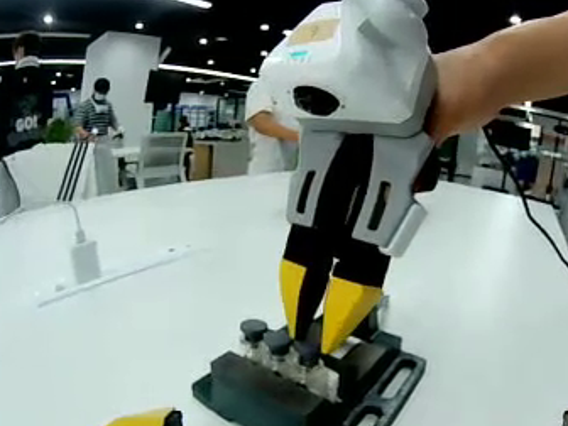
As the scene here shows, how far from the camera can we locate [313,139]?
20.9 centimetres

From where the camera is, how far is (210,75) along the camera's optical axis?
6.242 m

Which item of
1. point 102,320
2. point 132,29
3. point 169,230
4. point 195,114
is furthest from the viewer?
point 195,114

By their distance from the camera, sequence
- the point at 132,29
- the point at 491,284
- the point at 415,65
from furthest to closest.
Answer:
1. the point at 132,29
2. the point at 491,284
3. the point at 415,65

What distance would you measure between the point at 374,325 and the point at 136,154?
11.453 feet

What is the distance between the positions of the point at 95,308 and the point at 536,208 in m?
1.536

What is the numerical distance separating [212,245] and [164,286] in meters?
0.170

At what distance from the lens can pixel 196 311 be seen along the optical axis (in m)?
0.372

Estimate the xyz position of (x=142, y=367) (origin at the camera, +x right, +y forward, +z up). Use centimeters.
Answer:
(-12.7, 26.8, -12.3)

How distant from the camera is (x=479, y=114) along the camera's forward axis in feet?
0.598

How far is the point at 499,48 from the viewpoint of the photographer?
6.84 inches

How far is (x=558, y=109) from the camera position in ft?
15.771

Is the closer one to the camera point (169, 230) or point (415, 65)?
point (415, 65)

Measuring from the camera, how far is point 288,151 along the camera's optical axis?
5.702 ft

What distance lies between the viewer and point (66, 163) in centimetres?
99.1

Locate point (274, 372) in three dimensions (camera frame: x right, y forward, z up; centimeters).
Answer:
(-0.9, 20.9, -9.9)

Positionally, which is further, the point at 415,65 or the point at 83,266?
the point at 83,266

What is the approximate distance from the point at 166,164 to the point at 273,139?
1742 millimetres

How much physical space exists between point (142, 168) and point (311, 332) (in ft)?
10.127

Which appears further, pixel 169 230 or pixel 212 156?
pixel 212 156

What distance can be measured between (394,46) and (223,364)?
20.7 centimetres

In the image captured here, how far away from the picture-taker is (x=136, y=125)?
5327mm

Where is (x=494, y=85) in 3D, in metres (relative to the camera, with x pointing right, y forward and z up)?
(0.119, 0.178, 0.082)
